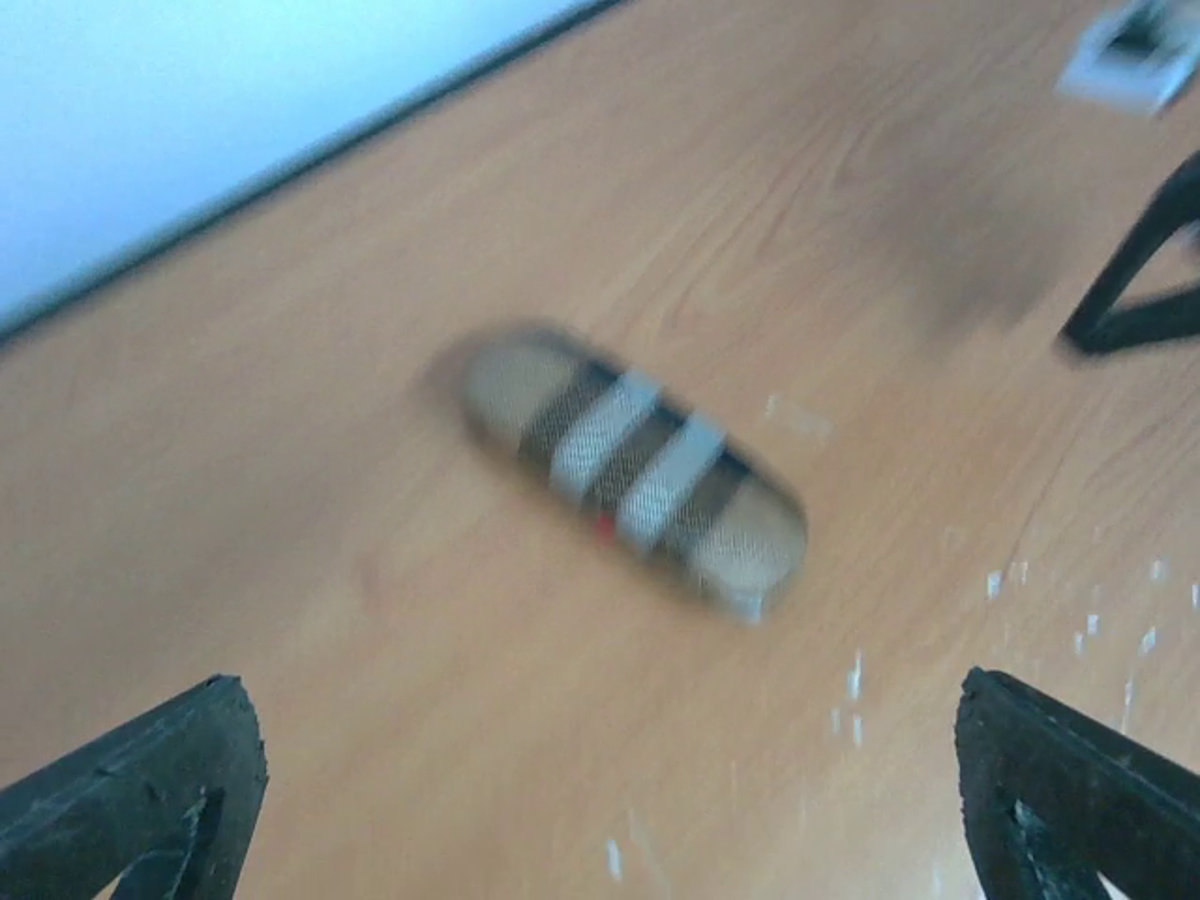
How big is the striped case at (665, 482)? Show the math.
Actual span ≈ 17.2 cm
Endpoints: (480, 352), (794, 574)
Span in pixels = √((794 - 480)² + (574 - 352)²) = 385 px
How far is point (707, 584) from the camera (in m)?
0.289
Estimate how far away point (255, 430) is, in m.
0.325
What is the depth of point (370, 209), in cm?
38.4
